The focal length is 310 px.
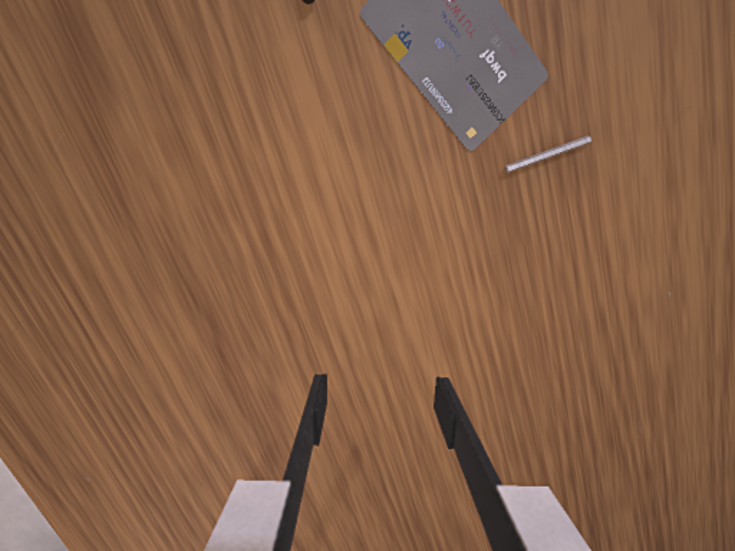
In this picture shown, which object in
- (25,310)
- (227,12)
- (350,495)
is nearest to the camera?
(227,12)

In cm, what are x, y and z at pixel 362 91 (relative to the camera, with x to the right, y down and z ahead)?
(-0.3, -9.2, 15.6)

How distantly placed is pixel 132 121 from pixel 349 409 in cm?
19.6

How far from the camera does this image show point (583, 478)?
0.22 m

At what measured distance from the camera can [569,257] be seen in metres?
0.18

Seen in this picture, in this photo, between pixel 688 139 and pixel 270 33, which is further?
pixel 688 139

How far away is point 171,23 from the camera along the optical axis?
0.472 feet

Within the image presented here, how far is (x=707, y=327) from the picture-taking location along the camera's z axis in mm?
201

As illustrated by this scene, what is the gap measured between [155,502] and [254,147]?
0.763 feet

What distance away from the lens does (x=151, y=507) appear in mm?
204

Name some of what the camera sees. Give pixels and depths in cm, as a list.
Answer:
- card [460,59]: 15.5 cm

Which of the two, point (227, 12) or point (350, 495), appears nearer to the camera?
point (227, 12)

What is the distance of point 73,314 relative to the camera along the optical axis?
6.76 inches

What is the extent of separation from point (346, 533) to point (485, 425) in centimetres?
12.5

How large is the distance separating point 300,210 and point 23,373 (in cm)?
18.4

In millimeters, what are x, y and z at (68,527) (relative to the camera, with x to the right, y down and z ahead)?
(-195, 164, 203)

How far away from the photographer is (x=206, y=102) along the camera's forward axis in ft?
0.50

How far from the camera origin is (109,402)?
18.5cm
